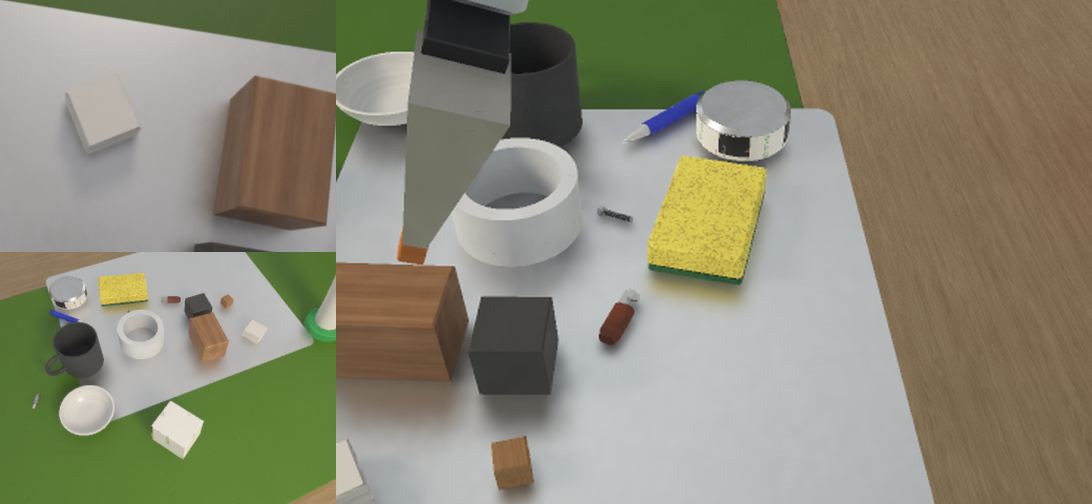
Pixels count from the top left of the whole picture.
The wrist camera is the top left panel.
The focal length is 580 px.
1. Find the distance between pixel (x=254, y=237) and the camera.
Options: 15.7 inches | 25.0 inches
15.7 inches
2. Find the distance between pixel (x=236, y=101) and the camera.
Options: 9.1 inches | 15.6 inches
15.6 inches
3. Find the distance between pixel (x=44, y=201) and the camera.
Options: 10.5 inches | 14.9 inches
14.9 inches
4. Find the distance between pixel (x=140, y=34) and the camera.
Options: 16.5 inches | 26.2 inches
16.5 inches
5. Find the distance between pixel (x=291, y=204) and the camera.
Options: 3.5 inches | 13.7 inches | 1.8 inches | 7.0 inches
13.7 inches
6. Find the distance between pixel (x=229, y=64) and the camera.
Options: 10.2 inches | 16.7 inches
16.7 inches
